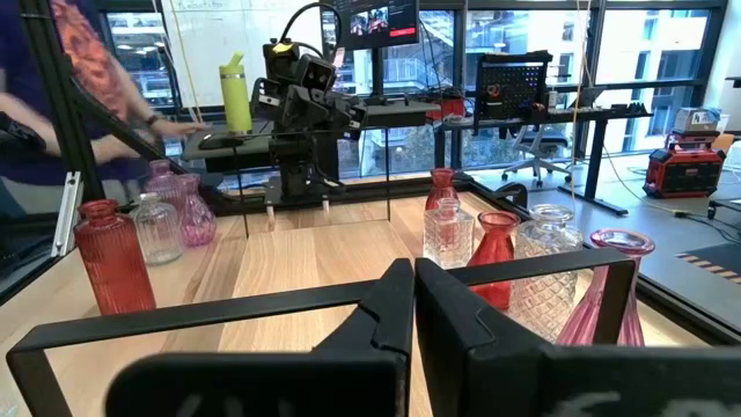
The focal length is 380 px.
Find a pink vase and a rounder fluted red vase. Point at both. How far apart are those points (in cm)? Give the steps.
Pink vase: at (199, 219), depth ≈ 58.9 cm
Rounder fluted red vase: at (444, 191), depth ≈ 54.9 cm
Difference across the image ≈ 37.9 cm
Depth difference = 58.9 − 54.9 = 4.0 cm
Total distance = √(difference across the image² + depth difference²) = √(37.9² + 4.0²) = 38.1 cm
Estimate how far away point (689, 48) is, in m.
4.172
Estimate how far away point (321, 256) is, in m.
0.447
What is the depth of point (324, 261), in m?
0.434
